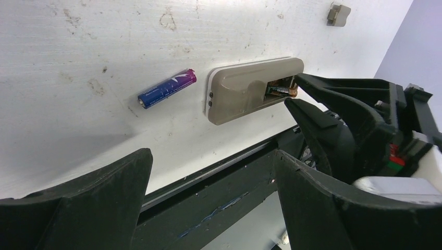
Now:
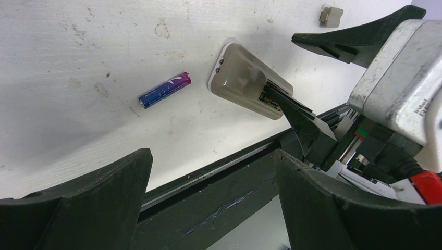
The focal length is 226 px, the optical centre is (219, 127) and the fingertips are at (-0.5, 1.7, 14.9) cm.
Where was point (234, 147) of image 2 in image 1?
[234, 149]
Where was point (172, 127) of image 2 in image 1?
[173, 128]
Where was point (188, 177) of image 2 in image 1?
[185, 178]
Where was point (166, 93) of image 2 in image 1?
[169, 92]
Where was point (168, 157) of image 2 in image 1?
[167, 159]
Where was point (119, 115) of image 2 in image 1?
[115, 116]
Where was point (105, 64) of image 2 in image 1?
[102, 58]
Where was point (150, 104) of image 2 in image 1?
[151, 104]
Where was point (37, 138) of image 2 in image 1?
[19, 142]
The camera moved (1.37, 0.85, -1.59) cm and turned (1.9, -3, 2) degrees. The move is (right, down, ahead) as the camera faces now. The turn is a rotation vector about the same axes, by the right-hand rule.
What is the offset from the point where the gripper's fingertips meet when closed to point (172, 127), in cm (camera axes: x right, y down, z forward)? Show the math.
In image 1: (173, 128)
Lens distortion: small
With the camera's turn undone = (173, 128) rotated by (-1.9, 3, -2) degrees = (185, 137)
Shift in x = 185 − 172 = 13 px
Pixels from centre = 185 − 219 = -34 px
Depth = (focal length × move right − pixels from centre × move ahead) ÷ shift = (226 × 1.37 − (-34) × (-1.59)) ÷ 13 = (309.62 − 54.06) ÷ 13 = 255.56 ÷ 13 = 19.7 cm
Right of the camera = (x − centre x) × depth ÷ focal length = (172 − 219) × 19.7 ÷ 226 = -4.1 cm
Down from the camera = (y − centre y) × depth ÷ focal length = (127 − 127) × 19.7 ÷ 226 = 0.0 cm
From the fingertips = (right, down, depth) − fingertips = (-4.1, 0.0, 19.7) − (-0.5, 1.7, 14.9) = (-3.6, -1.7, 4.8) cm
Between the fingers? no
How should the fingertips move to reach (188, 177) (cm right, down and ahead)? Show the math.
In image 1: (185, 178)
Lens distortion: small
With the camera's turn undone = (185, 178) rotated by (-1.9, 3, -2) degrees = (199, 187)
Shift in x = 199 − 188 = 11 px
Pixels from centre = 199 − 219 = -20 px
Depth = (focal length × move right − pixels from centre × move ahead) ÷ shift = (226 × 1.37 − (-20) × (-1.59)) ÷ 11 = (309.62 − 31.8) ÷ 11 = 277.82 ÷ 11 = 25.3 cm
Right of the camera = (x − centre x) × depth ÷ focal length = (188 − 219) × 25.3 ÷ 226 = -3.5 cm
Down from the camera = (y − centre y) × depth ÷ focal length = (177 − 127) × 25.3 ÷ 226 = 5.6 cm
From the fingertips = (right, down, depth) − fingertips = (-3.5, 5.6, 25.3) − (-0.5, 1.7, 14.9) = (-3.0, 3.9, 10.4) cm
Between the fingers? no
